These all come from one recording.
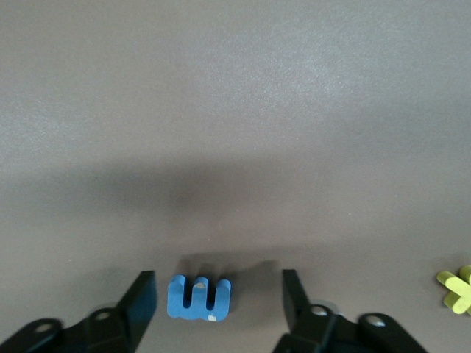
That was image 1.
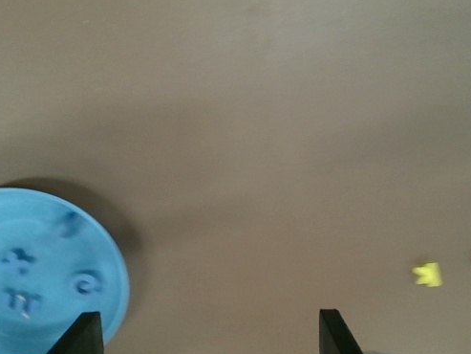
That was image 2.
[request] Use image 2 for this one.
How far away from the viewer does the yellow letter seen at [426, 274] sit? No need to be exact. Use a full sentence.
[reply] From where the picture was taken, the yellow letter seen at [426, 274] is about 43 centimeters away.
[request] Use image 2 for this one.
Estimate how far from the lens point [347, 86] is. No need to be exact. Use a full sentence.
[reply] By my estimate, point [347, 86] is 36 centimeters from the camera.
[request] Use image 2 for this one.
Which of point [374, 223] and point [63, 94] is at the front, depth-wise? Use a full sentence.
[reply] Weighing point [374, 223] against point [63, 94] for camera distance, the nearer is point [63, 94].
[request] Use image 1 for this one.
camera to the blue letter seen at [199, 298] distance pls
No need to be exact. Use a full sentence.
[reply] The blue letter seen at [199, 298] appears at a camera distance of 16 centimeters.
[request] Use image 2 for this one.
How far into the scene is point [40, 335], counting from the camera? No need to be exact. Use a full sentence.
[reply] The range from the camera to point [40, 335] is 38 centimeters.
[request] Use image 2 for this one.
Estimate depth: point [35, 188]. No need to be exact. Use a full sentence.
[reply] The depth at point [35, 188] is 35 centimeters.
